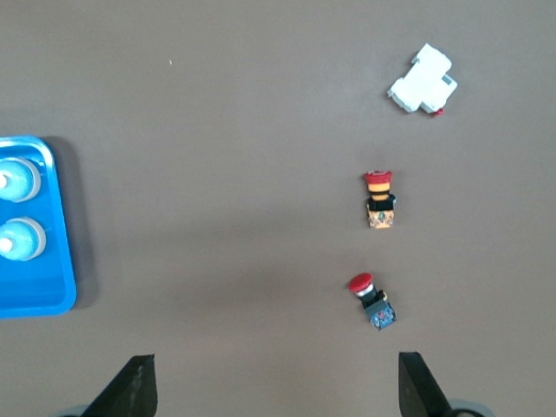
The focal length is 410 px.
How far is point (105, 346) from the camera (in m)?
0.65
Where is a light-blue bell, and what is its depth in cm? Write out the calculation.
Position in the image: (14, 179)
Edges: (13, 158), (13, 201)
Apparent size = 201 - 158 = 43 px
Real size ≈ 6.0 cm
Distance = focal length * real size / apparent size = 410 * 6.0 / 43 = 57.2 cm
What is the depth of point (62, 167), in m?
0.60
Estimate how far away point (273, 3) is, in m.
0.56
